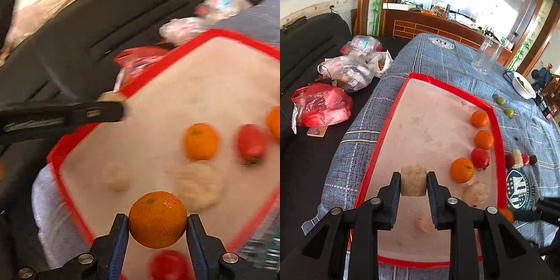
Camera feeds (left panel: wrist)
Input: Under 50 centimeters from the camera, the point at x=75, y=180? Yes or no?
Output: yes
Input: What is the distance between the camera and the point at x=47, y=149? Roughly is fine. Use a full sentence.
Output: The point at x=47, y=149 appears at a camera distance of 87 centimeters.
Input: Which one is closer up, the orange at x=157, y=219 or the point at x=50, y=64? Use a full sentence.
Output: Depth-wise, of the orange at x=157, y=219 and the point at x=50, y=64, the nearer is the orange at x=157, y=219.
